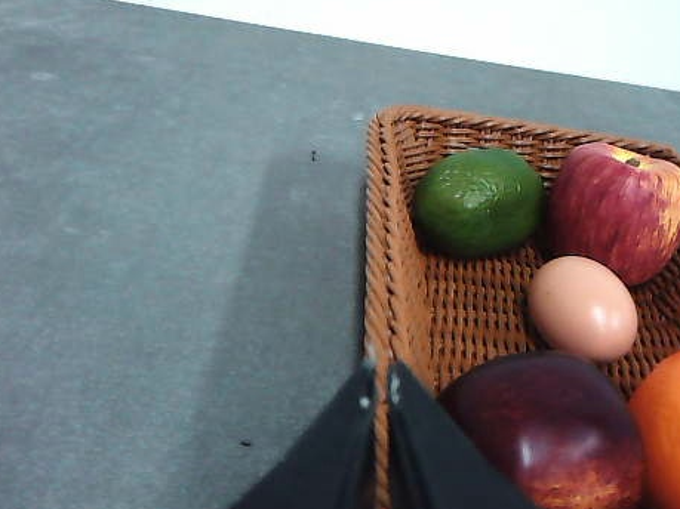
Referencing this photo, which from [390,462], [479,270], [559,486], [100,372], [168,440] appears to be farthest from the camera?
[479,270]

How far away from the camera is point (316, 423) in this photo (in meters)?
0.104

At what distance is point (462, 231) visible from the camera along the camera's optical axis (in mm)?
339

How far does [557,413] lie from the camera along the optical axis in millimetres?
199

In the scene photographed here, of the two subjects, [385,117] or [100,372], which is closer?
[100,372]

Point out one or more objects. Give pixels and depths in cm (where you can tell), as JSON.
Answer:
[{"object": "egg", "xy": [582, 307], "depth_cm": 28.9}, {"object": "dark plum", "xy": [547, 438], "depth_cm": 19.5}, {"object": "red apple", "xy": [620, 209], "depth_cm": 32.4}, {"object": "basket", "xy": [406, 268]}]

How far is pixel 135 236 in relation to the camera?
36.8cm

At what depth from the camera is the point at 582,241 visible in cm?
33.9

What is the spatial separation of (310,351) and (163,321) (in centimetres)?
6.8

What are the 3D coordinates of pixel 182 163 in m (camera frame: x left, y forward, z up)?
(0.101, 0.440, 0.059)

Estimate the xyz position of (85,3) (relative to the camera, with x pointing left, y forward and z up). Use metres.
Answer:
(0.258, 0.695, 0.255)

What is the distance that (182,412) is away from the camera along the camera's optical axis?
0.275 meters

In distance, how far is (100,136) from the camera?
1.494ft

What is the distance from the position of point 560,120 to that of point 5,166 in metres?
0.450

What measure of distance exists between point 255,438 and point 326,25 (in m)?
0.538

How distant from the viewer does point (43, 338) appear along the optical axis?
0.981 ft

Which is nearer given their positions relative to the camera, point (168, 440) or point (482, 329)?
point (168, 440)

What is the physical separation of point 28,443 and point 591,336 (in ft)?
0.730
